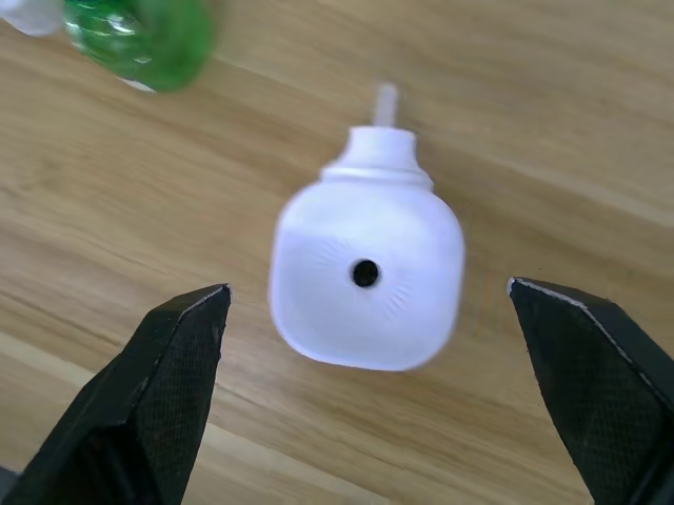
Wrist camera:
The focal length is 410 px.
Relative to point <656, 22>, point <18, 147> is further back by 0.022m.
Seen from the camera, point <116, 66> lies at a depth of 0.135m.
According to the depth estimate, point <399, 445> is 0.167m from the camera.
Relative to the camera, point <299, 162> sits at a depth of 0.160m.
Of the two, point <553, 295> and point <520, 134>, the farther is point <520, 134>.
